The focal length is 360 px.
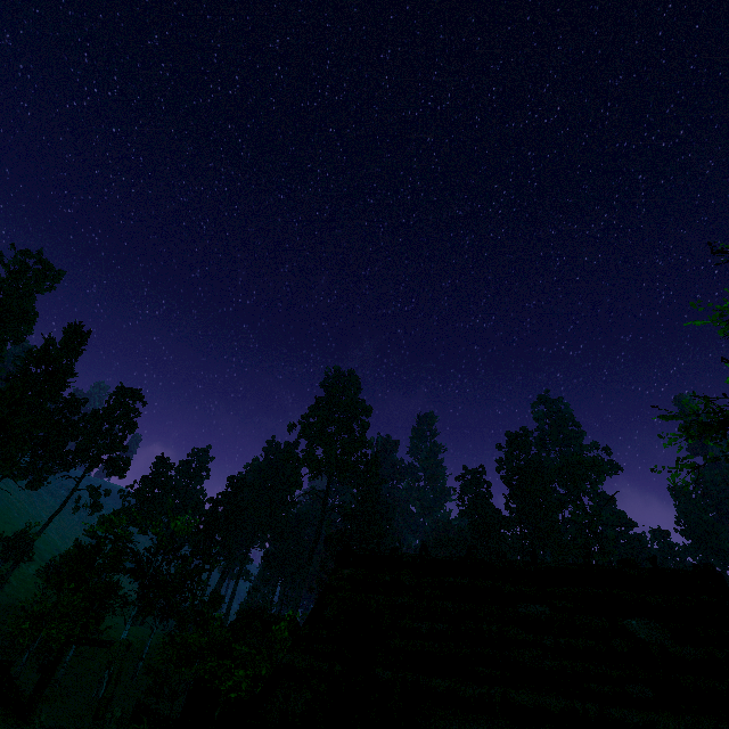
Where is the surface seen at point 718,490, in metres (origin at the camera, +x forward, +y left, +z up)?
(79.31, -76.96, -27.39)

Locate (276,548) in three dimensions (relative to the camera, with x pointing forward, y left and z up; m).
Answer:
(69.56, 16.85, -35.11)

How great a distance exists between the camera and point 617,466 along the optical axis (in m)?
69.4

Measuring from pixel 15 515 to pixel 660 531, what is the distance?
135 metres

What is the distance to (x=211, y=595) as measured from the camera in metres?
41.1

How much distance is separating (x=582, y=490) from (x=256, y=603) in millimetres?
71198

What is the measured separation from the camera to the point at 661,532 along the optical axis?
7831 cm

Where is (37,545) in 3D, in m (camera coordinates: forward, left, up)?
(67.44, 60.59, -33.40)

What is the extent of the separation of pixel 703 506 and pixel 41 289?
12752 cm

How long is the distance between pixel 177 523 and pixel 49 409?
1304 inches

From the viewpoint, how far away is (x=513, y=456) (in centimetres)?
7062

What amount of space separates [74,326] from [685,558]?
390ft

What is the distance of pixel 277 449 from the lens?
7712 centimetres

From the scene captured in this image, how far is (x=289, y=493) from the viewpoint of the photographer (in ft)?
233

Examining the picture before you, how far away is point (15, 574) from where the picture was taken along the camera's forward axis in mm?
54375

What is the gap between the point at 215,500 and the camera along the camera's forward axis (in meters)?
62.0

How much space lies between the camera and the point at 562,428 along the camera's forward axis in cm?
7456
